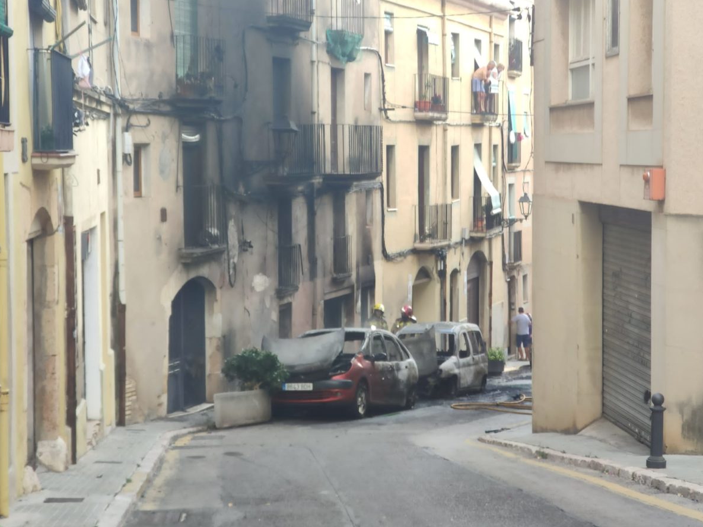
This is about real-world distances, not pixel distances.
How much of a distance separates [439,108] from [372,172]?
595 cm

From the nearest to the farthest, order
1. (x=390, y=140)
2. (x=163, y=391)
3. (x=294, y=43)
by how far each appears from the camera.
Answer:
(x=163, y=391)
(x=294, y=43)
(x=390, y=140)

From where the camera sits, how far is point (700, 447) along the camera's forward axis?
39.2 feet

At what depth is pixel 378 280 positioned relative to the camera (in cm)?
3313

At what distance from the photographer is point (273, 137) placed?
86.1 ft

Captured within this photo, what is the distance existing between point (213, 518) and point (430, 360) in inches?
568

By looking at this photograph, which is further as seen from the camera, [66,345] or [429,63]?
[429,63]

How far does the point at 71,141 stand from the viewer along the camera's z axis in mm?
12755

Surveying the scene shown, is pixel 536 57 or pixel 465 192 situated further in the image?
pixel 465 192

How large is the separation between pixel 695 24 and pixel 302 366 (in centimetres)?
984

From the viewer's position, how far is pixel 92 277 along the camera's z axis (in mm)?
17075

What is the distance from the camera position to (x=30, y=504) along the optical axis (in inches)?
419

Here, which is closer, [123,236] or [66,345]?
[66,345]

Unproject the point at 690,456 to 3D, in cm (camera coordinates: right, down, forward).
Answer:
(351, 200, 1193)

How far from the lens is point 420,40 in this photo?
117 ft

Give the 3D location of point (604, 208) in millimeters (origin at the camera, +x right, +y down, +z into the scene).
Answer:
(3387, -739, 15440)

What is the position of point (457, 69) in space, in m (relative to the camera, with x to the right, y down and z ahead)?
(3.55, -6.49, 38.56)

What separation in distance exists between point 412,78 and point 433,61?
5.61 feet

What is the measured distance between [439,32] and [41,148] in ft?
85.7

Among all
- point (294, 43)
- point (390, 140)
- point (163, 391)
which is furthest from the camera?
point (390, 140)

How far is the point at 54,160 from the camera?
11865 mm

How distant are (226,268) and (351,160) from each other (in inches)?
291

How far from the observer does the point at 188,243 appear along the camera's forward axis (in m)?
22.4
